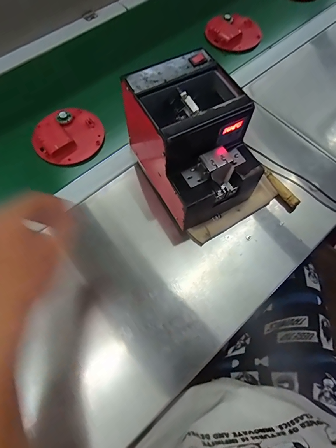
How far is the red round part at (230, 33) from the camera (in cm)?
63.1
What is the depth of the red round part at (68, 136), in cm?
50.9
